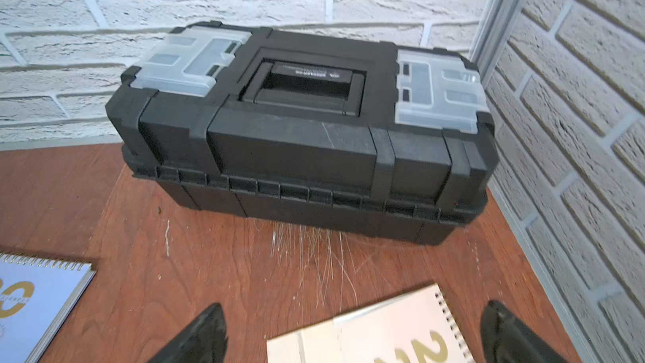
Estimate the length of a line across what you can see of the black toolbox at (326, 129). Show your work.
True span ~ 38.3 cm
Edges: (111, 97), (497, 156)
Span in pixels = sqrt((497 - 111)**2 + (156 - 97)**2) = 390 px
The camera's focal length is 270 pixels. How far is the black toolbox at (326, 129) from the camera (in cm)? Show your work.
Distance from the camera = focal length * true span / span in pixels = 270 * 38.3 / 390 = 26.5 cm
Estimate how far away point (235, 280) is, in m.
0.335
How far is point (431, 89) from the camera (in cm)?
30.4
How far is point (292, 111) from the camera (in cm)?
26.4
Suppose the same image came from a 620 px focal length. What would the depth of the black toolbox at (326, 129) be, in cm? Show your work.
Distance from the camera = focal length * true span / span in pixels = 620 * 38.3 / 390 = 60.9 cm
